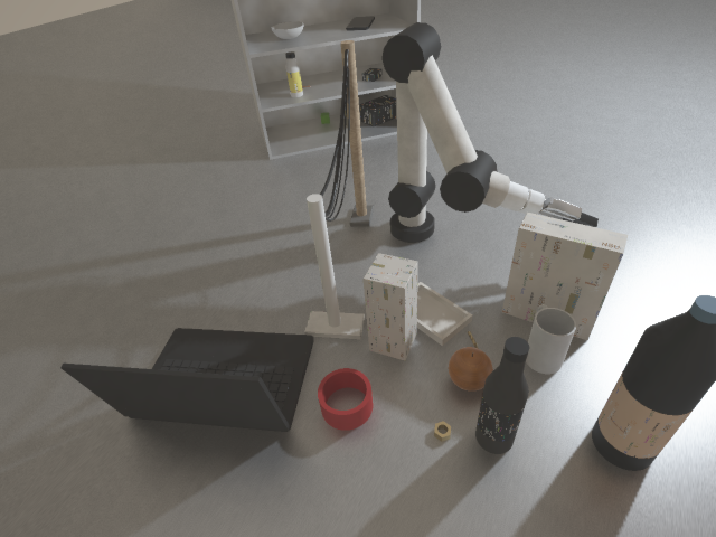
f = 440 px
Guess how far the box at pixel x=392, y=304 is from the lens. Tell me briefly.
Close to 0.751 meters.
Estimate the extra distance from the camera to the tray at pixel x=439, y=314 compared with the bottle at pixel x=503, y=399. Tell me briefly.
0.318 meters.
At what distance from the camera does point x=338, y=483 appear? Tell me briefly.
Around 0.675 meters.
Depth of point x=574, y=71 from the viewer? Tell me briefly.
Estimated at 1.960 meters.
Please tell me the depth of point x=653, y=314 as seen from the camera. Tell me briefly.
It's about 0.878 meters away.
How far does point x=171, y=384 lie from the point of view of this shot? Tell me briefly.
I'd say 0.639 meters.
